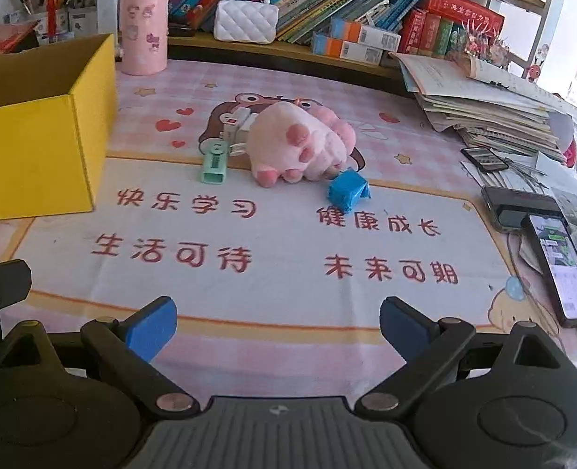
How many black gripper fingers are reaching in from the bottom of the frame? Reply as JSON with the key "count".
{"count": 2}
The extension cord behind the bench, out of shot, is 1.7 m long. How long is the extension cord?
1.7 m
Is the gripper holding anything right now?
No, there's nothing between its fingers.
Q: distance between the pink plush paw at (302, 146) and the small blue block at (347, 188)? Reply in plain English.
The segment joining the pink plush paw at (302, 146) and the small blue block at (347, 188) has a length of 63 mm.
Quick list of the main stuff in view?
plush toy, yellow box, stacked papers, books, small blue object, pale green object, pink cylinder, phone-like black device, gripper
